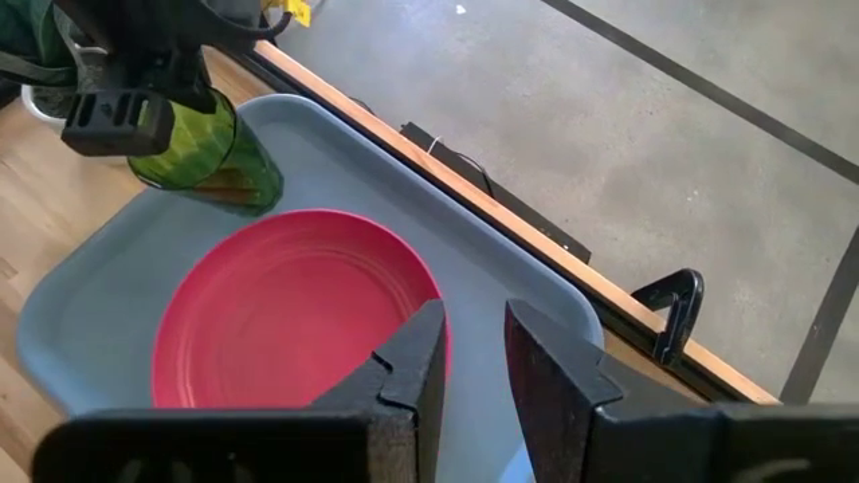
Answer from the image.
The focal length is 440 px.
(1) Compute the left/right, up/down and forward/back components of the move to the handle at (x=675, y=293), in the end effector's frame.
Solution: Right: 8.6 inches; down: 5.4 inches; forward: 10.9 inches.
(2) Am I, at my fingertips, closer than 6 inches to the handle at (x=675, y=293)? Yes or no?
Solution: No.
